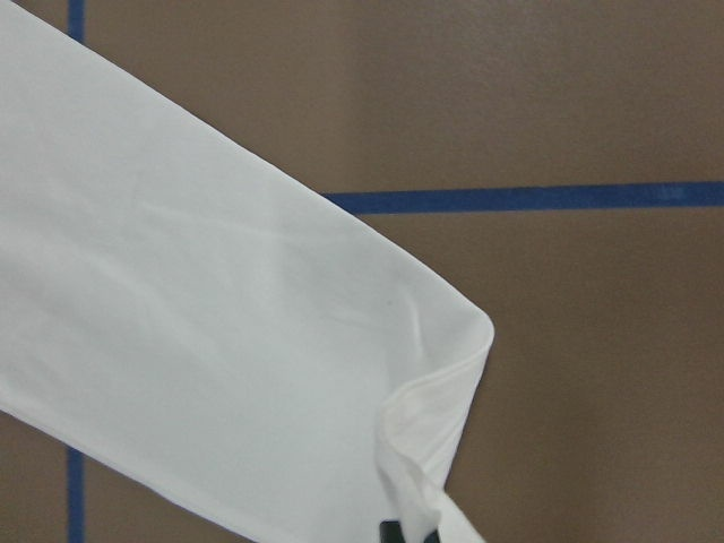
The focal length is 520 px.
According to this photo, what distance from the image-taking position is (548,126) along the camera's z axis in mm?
223

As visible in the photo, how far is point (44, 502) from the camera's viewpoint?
272mm

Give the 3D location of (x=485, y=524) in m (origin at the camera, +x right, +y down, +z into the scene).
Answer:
(0.053, 0.111, 0.227)

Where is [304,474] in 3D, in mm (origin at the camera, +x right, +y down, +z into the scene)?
(-27, 95, 243)

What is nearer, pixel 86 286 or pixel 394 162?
pixel 394 162

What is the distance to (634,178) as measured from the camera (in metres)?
0.216

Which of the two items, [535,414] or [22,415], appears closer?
[535,414]

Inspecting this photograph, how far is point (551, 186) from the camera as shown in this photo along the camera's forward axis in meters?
0.223

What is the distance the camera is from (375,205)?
0.781 ft

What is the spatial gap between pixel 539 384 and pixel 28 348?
0.256 meters

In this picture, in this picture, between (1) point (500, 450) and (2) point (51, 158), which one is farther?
(2) point (51, 158)

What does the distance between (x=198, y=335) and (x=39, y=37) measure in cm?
18.1

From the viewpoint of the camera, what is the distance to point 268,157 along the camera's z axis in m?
0.249

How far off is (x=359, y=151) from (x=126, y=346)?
0.497 ft

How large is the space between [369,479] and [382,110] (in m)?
0.167

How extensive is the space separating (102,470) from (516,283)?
224mm

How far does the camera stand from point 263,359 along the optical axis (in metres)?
0.248

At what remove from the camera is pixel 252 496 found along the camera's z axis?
0.249 m

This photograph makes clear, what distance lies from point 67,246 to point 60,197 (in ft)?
0.084

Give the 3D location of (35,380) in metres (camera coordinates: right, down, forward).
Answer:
(-0.172, 0.058, 0.273)

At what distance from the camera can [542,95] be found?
0.733 feet
